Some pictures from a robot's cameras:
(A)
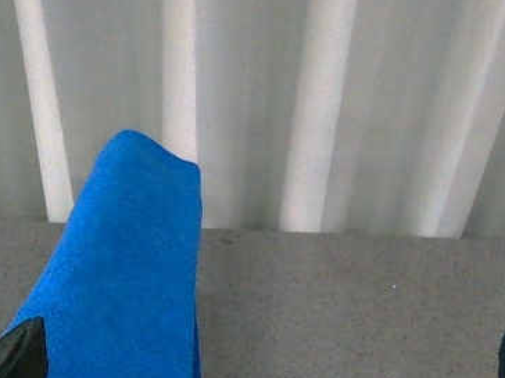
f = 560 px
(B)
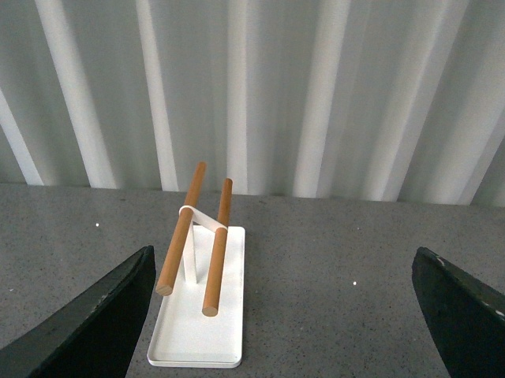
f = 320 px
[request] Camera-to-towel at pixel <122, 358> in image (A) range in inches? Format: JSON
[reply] {"result_in": 11.4}
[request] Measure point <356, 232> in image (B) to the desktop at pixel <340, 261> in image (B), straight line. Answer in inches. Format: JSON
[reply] {"result_in": 3.7}
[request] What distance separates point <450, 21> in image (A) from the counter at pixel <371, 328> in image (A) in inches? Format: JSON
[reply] {"result_in": 12.5}
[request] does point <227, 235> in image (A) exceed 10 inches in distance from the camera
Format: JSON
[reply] {"result": true}
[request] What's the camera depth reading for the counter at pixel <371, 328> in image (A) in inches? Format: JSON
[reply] {"result_in": 20.8}
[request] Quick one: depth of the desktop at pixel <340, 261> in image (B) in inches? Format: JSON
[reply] {"result_in": 20.1}
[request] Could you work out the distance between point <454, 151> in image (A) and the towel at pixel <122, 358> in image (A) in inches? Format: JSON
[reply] {"result_in": 18.4}
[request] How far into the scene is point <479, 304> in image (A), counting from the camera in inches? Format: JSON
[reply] {"result_in": 22.6}
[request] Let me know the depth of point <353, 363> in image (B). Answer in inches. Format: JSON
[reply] {"result_in": 14.3}
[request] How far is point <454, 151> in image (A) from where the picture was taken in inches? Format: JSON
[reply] {"result_in": 24.8}
